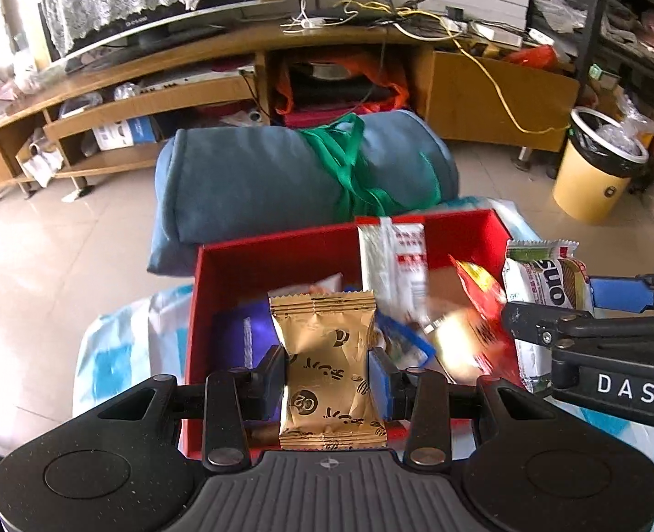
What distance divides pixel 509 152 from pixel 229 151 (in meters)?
0.988

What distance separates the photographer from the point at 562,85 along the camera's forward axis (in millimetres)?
634

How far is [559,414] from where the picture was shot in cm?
6.6

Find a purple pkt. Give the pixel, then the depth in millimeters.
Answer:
[243, 338], 248 millimeters

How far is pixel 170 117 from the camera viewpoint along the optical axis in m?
0.863

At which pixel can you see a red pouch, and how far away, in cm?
(479, 287), 25.2 cm

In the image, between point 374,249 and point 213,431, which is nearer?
point 213,431

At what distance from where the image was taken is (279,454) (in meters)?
0.060

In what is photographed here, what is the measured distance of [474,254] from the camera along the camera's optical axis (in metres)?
0.342

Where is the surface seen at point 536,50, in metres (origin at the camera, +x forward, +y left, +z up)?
(0.580, -0.494, 0.517)

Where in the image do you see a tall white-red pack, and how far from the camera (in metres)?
[394, 260], 0.285 metres

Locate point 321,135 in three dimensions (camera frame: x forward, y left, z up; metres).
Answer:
(0.415, 0.007, 0.166)

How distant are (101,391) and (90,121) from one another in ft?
2.686

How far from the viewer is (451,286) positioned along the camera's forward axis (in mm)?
328

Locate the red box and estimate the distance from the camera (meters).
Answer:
(257, 253), 0.302 meters

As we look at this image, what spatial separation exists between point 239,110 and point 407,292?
34.57 inches

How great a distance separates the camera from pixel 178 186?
1.007 ft

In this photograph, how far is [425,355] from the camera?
25.1 centimetres

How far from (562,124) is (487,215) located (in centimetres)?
71.4

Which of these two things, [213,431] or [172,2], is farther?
[172,2]

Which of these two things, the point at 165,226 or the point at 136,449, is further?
the point at 165,226
